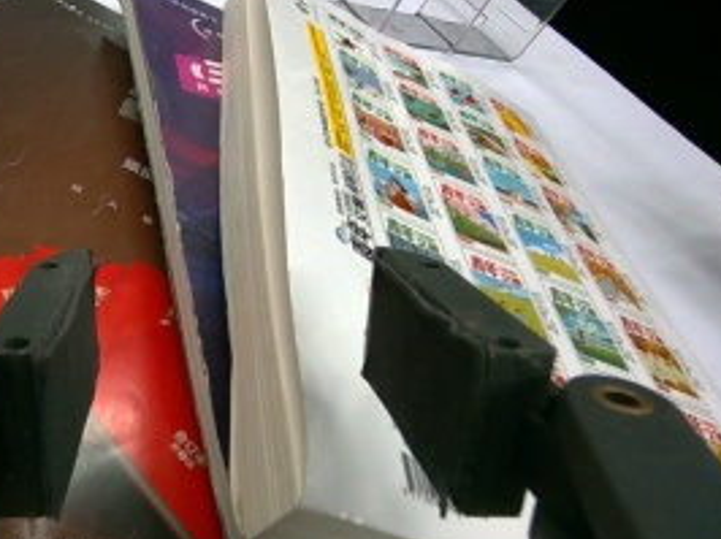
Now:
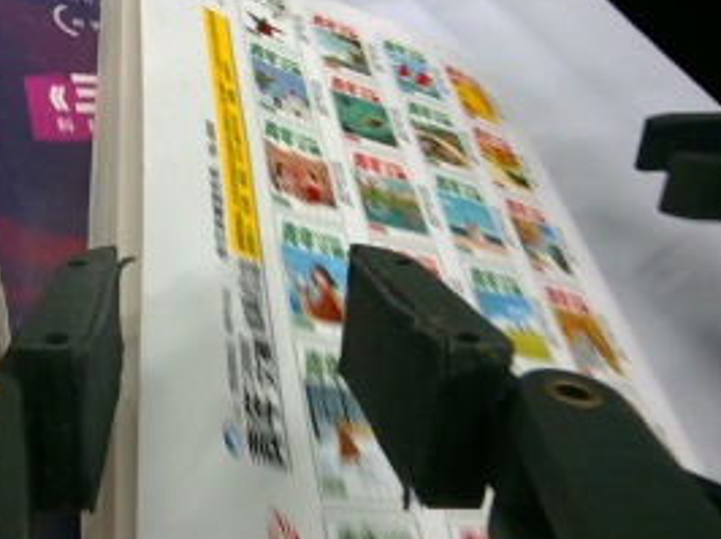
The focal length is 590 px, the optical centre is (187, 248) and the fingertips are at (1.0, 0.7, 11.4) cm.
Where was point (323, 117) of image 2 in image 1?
[395, 104]
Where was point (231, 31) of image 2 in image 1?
[326, 39]
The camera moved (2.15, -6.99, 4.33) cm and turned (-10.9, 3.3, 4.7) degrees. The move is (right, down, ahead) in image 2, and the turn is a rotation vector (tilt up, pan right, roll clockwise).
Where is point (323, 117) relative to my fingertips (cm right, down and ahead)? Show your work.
Same point in image 1: (395, 104)
Lens distortion: small
Without the rotation = (395, 104) rotated by (10.9, -3.3, -4.7) degrees = (353, -35)
Parallax in y = -35 - 117 = -152 px
Pixels from centre = -35 - 248 = -283 px
Depth = (focal length * move down - pixels from centre * move ahead) / parallax = (590 * (-6.99) - (-283) * 4.33) / (-152) = (-4124.1 - (-1225.39)) / (-152) = -2898.71 / (-152) = 19.1 cm
Right of the camera = (x - centre x) * depth / focal length = (323 - 187) * 19.1 / 590 = 4.4 cm
Down from the camera = (y - centre y) * depth / focal length = (117 - 248) * 19.1 / 590 = -4.2 cm
From the fingertips = (right, down, depth) - fingertips = (4.4, -4.2, 19.1) - (1.0, 0.7, 11.4) = (3.4, -4.9, 7.7) cm
Between the fingers? no
